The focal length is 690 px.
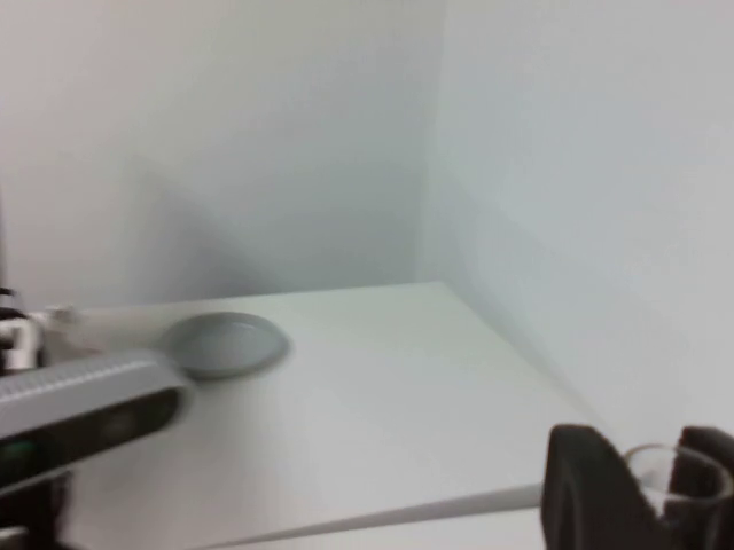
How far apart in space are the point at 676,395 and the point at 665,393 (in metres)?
0.014

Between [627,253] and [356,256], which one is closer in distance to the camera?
[627,253]

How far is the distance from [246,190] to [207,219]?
71mm

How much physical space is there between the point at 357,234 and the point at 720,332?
1.959ft

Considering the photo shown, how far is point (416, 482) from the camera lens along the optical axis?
63.4 cm

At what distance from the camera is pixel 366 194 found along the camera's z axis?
1059 mm

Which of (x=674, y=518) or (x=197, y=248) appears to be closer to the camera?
(x=674, y=518)

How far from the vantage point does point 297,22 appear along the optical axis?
920 millimetres

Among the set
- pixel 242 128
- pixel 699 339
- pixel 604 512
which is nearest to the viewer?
pixel 604 512

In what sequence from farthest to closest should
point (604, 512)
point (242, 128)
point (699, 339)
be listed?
1. point (242, 128)
2. point (699, 339)
3. point (604, 512)

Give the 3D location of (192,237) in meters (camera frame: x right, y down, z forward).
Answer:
(-0.242, -0.066, 1.012)

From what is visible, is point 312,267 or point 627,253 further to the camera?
point 312,267

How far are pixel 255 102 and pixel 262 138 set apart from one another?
1.97 inches

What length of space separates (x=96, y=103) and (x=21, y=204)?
0.172 m

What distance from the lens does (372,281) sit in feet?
3.722

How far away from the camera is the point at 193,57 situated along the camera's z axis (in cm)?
90.6

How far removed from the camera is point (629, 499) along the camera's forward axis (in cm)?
8.8

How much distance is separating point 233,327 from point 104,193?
10.36 inches

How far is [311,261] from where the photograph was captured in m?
1.084

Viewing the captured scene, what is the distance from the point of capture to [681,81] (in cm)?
59.0

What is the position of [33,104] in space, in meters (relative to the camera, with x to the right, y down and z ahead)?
(-0.409, -0.225, 0.884)

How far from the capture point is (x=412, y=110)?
40.07 inches

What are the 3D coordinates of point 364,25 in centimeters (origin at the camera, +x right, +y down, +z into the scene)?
(0.9, -34.9, 94.3)
